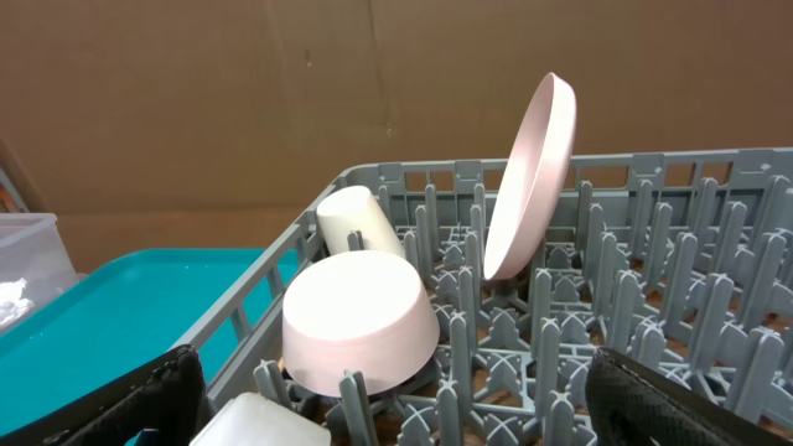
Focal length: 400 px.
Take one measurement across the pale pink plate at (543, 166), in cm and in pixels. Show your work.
Actual size ≈ 15.1 cm
Opposite edges: (503, 278), (564, 80)
Apparent size = √((564 - 503)² + (278 - 80)²) = 207 px
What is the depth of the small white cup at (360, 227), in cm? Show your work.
Actual size ≈ 6.0 cm
Opposite edges: (326, 241), (385, 218)
Apparent size = √((385 - 326)² + (241 - 218)²) = 63 px
Depth = focal length × actual size / apparent size = 400 × 6.0 / 63 = 38.1 cm
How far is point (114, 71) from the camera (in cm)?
65.2
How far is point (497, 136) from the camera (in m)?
0.572
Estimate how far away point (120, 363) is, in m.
0.371
